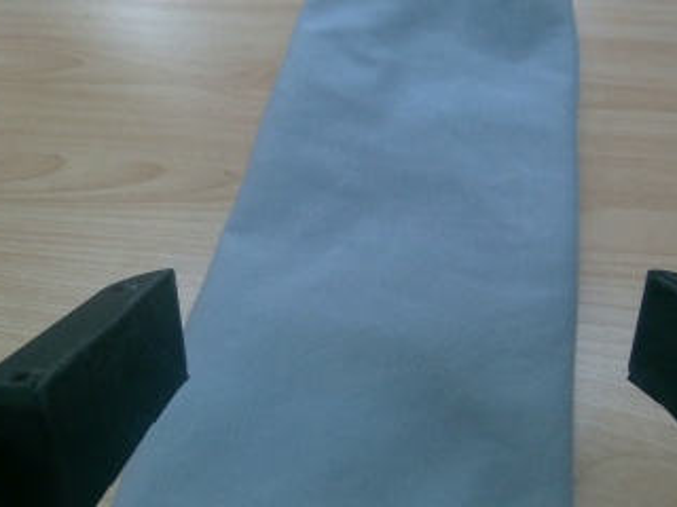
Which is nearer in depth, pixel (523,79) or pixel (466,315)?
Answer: pixel (466,315)
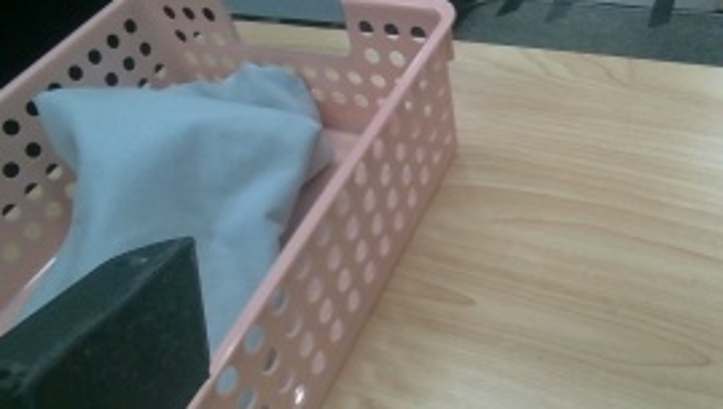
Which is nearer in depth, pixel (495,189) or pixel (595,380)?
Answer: pixel (595,380)
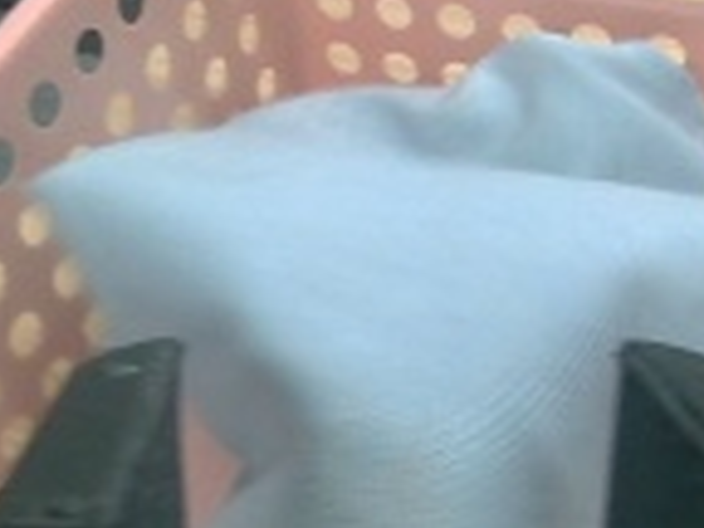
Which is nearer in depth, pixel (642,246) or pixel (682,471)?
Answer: pixel (682,471)
